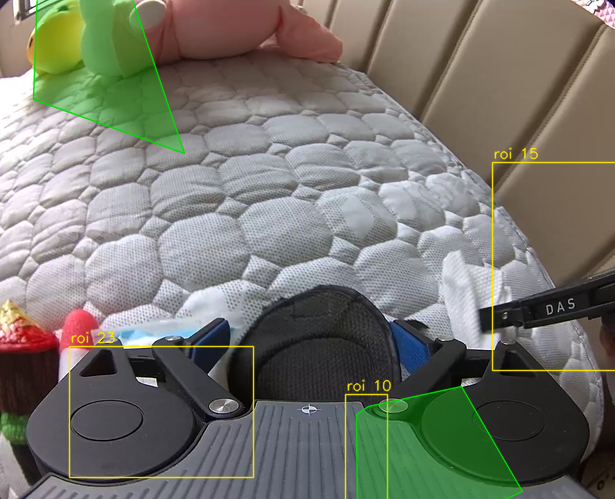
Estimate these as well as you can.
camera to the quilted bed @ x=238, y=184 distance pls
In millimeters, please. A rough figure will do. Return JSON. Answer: {"estimate_mm": 255}
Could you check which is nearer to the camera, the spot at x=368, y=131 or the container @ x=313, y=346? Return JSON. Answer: {"estimate": "container @ x=313, y=346"}
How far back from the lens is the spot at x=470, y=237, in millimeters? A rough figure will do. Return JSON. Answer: {"estimate_mm": 270}
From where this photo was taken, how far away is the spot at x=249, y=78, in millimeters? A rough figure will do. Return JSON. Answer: {"estimate_mm": 391}
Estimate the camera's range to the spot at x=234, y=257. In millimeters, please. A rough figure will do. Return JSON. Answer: {"estimate_mm": 214}
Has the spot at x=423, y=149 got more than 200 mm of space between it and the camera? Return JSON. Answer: {"estimate": true}
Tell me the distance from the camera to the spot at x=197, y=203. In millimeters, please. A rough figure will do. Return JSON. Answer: {"estimate_mm": 237}
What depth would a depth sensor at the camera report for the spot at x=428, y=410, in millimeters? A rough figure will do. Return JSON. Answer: {"estimate_mm": 57}
